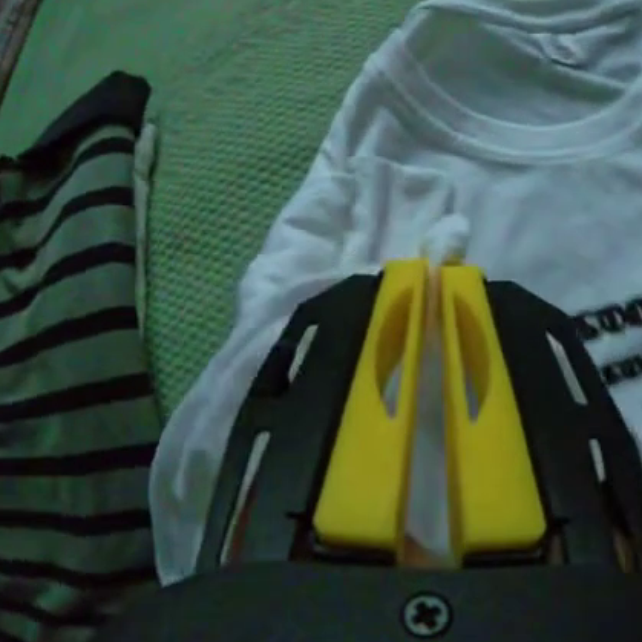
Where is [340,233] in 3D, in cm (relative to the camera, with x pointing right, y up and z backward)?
(0.8, 4.0, -19.4)

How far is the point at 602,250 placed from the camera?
16.4 centimetres

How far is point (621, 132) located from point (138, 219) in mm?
266

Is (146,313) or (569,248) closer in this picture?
(569,248)

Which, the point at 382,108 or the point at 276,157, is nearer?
the point at 382,108

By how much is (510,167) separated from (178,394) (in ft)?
0.656

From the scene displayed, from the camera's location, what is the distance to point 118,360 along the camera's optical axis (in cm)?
20.9

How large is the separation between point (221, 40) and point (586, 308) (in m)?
0.290

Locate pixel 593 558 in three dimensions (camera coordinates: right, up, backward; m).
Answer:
(0.040, -0.038, -0.052)

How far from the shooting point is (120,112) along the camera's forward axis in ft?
0.763

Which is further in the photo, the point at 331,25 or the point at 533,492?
the point at 331,25

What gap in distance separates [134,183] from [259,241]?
90 millimetres

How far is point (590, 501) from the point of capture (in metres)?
0.058

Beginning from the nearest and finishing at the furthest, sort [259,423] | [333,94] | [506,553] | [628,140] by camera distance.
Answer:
[506,553] < [259,423] < [628,140] < [333,94]

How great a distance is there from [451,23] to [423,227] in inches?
4.37

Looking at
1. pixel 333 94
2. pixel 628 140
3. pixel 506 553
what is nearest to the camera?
pixel 506 553

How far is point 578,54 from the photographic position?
0.579ft

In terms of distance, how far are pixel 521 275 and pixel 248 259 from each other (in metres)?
0.132

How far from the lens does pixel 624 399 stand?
6.11 inches

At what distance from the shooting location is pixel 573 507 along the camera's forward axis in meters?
0.058

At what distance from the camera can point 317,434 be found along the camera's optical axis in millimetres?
79

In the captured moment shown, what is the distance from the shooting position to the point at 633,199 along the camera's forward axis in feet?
0.530

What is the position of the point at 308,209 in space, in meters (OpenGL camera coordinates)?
(-0.007, 0.050, -0.194)
